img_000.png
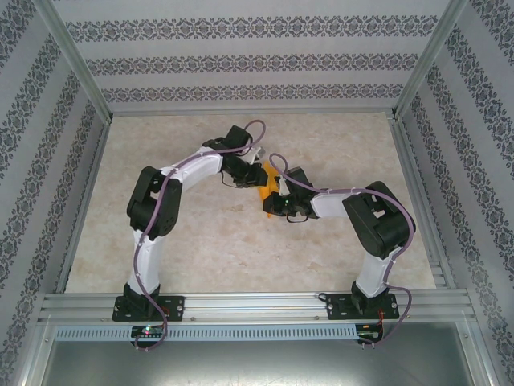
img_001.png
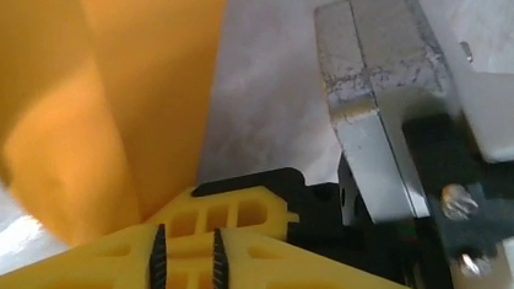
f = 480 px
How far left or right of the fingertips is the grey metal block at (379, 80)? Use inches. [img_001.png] About 1.4 in to the right.
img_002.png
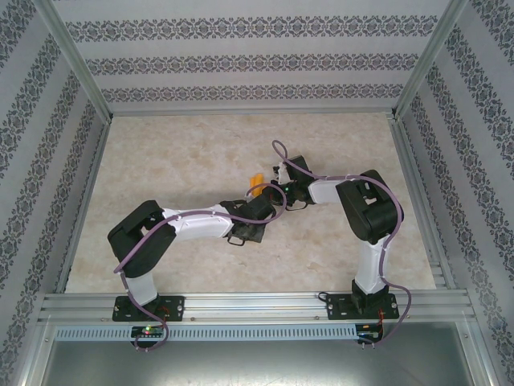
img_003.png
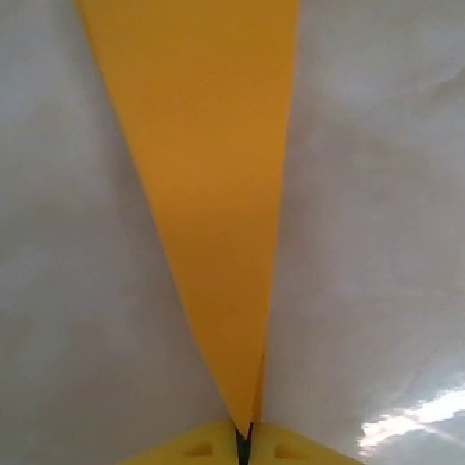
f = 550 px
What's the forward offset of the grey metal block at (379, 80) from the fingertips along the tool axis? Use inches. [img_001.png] Roughly 0.4 in ahead of the tips.
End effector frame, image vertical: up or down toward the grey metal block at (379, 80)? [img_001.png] Should be up.
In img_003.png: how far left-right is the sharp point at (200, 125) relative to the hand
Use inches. Should be 0.3 in to the left.
